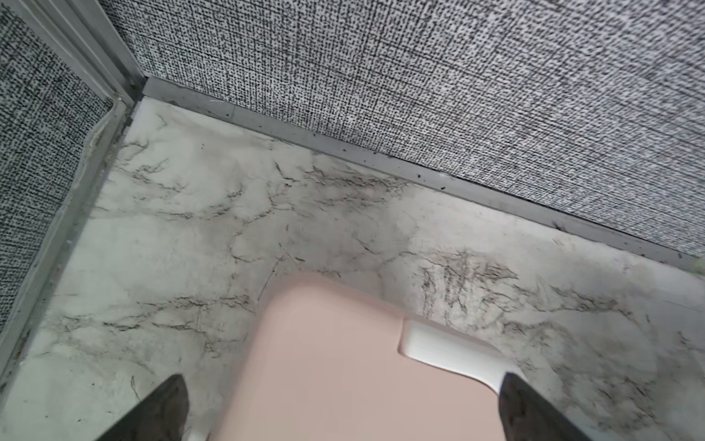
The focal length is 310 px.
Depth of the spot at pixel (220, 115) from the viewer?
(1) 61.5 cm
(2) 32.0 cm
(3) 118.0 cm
2
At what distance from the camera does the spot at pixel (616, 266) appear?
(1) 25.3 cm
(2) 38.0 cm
2
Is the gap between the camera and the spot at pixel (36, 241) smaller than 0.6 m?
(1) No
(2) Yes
2
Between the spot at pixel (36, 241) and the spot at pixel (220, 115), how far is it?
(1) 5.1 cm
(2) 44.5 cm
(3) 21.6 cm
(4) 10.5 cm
3
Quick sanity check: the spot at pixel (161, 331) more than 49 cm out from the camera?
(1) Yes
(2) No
2
